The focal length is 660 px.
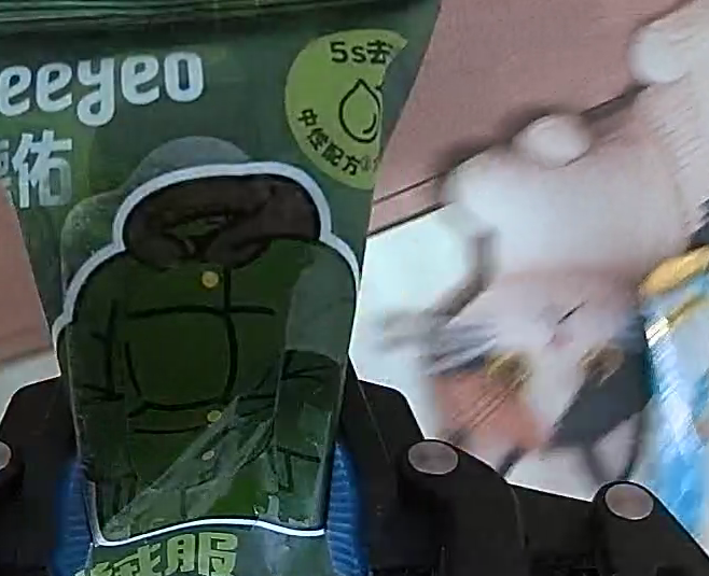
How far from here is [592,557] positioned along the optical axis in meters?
0.078

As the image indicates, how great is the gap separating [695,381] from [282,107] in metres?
0.229

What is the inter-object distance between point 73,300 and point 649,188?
210mm

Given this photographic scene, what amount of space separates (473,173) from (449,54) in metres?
0.042

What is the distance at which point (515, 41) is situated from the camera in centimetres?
21.6

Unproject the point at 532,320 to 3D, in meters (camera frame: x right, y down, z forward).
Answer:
(0.065, 0.013, 0.236)

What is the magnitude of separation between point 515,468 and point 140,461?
0.629 ft

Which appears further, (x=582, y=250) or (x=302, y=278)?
(x=582, y=250)

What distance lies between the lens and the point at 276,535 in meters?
0.095

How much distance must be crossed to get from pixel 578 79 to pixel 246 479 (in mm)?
187

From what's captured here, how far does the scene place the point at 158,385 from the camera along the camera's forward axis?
8.2cm

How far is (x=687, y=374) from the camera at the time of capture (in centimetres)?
23.9

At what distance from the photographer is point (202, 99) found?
73 mm

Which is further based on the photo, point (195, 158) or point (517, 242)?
point (517, 242)

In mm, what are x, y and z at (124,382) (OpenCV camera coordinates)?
(-29, 13, 81)

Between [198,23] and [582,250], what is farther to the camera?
[582,250]

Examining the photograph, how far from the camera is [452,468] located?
0.281 ft

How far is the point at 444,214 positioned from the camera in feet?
0.750

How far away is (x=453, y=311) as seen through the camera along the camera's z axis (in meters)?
0.235

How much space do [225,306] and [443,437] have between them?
0.180m

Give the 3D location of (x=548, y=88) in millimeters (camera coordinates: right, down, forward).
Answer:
(70, -66, 220)
